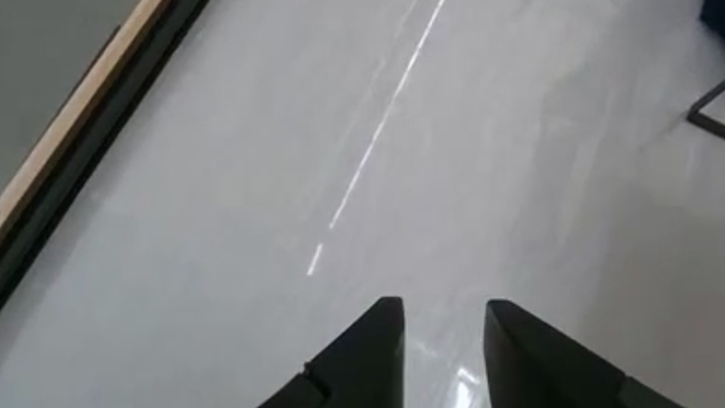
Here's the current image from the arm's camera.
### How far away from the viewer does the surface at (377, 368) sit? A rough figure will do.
8 cm

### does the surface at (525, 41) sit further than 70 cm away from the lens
nope

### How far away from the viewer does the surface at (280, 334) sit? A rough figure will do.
39 cm

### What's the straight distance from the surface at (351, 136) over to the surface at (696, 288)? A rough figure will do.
27 cm

